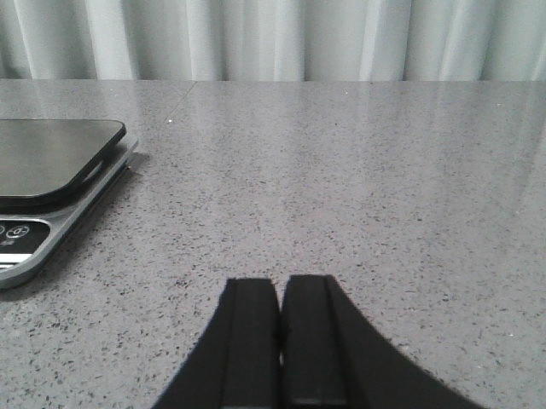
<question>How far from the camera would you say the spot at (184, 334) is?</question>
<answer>20.7 centimeters</answer>
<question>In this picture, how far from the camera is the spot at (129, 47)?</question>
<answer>65.9 centimeters</answer>
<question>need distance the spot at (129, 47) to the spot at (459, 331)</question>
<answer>62.4 centimeters</answer>
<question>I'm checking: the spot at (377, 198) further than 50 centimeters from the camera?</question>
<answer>no</answer>
